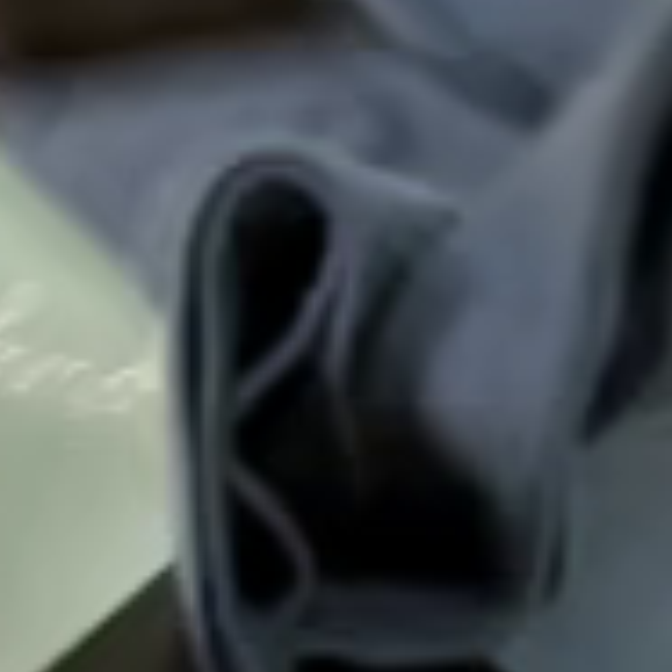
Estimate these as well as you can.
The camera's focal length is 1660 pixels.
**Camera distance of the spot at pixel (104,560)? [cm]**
52.3 cm.

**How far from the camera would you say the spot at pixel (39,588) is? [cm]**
It's 53.9 cm away.

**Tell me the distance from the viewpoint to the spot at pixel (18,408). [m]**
Estimated at 0.546 m.

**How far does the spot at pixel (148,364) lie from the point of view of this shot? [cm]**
Depth: 51.5 cm.

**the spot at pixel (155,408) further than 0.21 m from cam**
Yes.

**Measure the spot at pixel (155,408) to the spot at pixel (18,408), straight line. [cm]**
Close to 6.0 cm.

